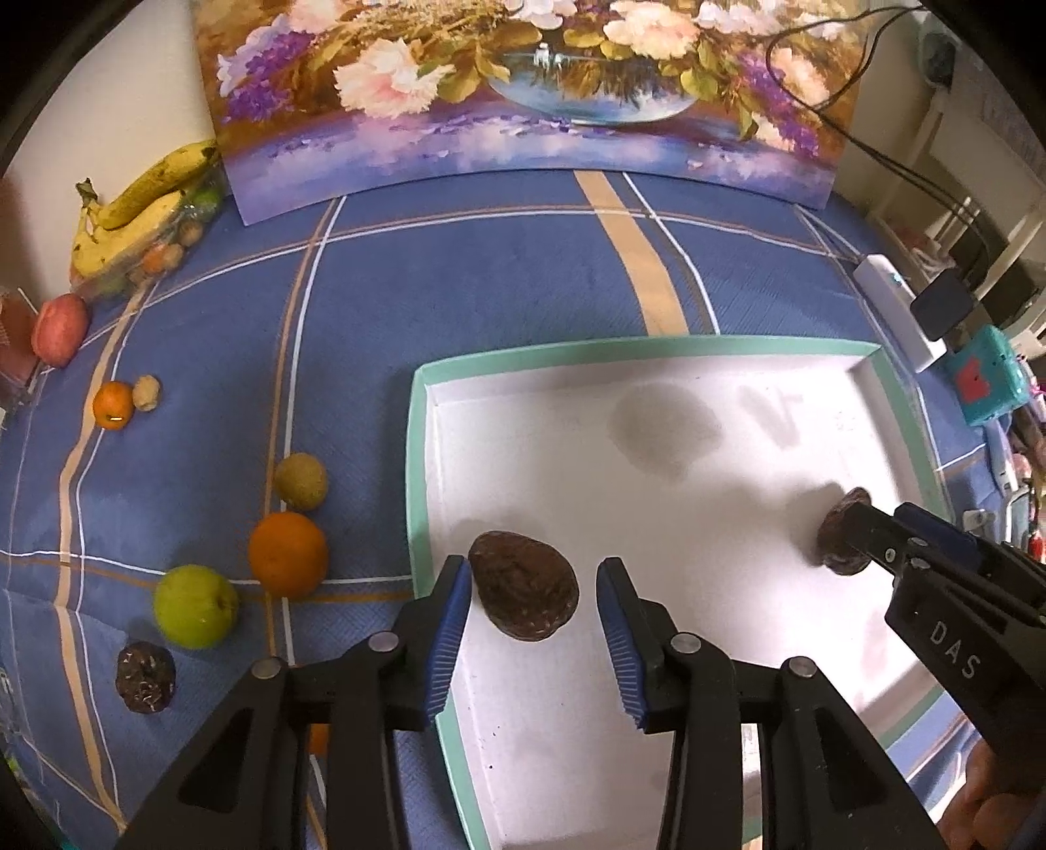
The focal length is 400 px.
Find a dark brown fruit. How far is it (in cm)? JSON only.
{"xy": [523, 594], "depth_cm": 12.2}
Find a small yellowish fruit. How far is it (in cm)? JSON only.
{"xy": [301, 481], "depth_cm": 15.0}
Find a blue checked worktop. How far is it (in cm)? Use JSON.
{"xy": [458, 275], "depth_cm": 21.1}
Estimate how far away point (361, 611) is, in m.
0.15
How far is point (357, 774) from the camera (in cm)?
4.0
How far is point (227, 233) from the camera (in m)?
0.24
